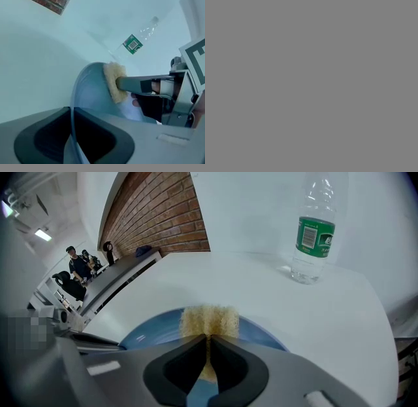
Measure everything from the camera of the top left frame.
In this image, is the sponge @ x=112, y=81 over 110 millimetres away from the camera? yes
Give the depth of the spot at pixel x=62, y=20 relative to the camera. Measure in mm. 287
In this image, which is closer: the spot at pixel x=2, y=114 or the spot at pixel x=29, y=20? spot at pixel x=2, y=114
